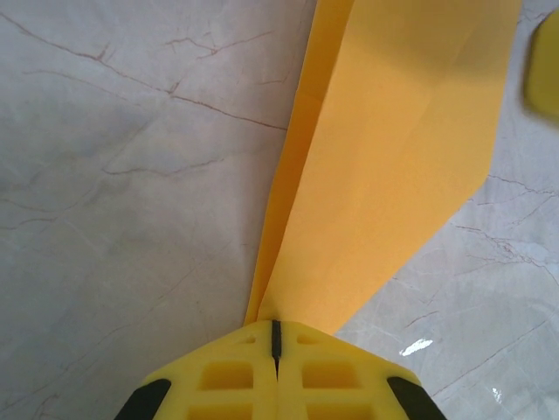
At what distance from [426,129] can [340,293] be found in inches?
2.39

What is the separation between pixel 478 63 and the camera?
4.83 inches

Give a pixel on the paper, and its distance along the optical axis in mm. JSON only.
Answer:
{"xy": [383, 175], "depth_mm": 105}

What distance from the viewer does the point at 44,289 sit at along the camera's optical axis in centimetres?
6.7

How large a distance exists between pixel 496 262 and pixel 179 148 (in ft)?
0.478

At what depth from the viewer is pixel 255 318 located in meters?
0.092

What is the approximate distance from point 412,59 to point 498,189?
0.076 m

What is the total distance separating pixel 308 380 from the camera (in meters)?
0.070

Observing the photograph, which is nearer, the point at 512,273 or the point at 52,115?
the point at 52,115

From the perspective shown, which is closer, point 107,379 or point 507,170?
point 107,379

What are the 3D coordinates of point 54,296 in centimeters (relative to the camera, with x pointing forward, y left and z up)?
(6.8, 4.4, -1.7)

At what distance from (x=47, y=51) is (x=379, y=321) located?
11.7 cm

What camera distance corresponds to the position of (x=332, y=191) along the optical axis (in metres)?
0.095

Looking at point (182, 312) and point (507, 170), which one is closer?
point (182, 312)

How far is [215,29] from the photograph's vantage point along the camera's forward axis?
77mm

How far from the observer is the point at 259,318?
91mm

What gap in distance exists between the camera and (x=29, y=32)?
61mm

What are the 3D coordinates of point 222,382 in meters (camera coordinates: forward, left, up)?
(0.071, 0.011, -0.036)
